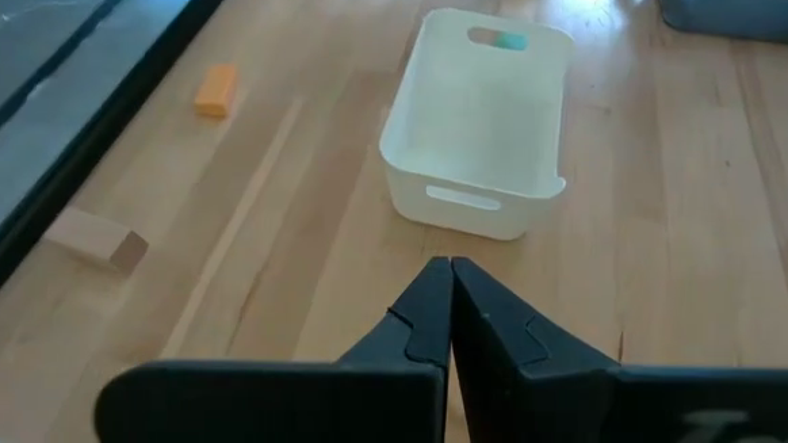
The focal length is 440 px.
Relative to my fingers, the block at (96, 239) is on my left.
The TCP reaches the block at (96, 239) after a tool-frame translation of 25.4 cm left, 8.7 cm down and 21.1 cm forward.
